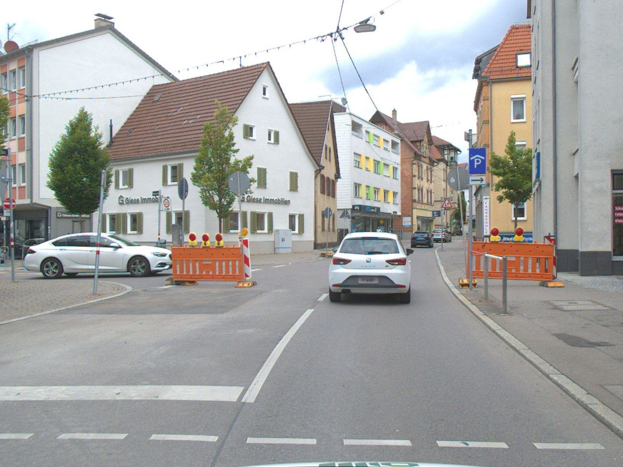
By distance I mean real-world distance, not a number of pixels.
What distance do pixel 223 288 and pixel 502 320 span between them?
8650 millimetres

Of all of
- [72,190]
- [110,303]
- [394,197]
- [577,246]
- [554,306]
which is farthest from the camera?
[394,197]

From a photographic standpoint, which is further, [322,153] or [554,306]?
[322,153]

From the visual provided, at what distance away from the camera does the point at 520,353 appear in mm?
7809

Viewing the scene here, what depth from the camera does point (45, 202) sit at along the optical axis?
37.4m

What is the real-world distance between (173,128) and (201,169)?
7.57 m

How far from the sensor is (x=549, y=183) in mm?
20680

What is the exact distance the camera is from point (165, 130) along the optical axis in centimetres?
3804

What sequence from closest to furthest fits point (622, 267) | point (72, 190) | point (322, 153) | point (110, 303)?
1. point (110, 303)
2. point (622, 267)
3. point (72, 190)
4. point (322, 153)

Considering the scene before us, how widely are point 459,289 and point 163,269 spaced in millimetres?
10295

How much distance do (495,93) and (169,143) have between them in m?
21.6

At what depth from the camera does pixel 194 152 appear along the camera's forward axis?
33601 millimetres

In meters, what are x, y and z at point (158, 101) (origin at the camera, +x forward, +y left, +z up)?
(41.84, 10.10, 8.32)

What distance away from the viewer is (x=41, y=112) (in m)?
37.3

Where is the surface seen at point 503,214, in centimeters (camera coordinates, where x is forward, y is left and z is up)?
(4152, -1284, 120)

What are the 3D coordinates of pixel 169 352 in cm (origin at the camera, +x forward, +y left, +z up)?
(793, 177, -141)

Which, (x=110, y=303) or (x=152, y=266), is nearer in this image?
(x=110, y=303)

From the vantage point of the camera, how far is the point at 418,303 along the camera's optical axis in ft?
42.4

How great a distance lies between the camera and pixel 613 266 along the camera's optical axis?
60.7 ft

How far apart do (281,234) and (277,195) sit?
2.31 m

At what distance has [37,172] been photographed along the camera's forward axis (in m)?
37.1

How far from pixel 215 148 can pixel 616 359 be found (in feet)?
84.2
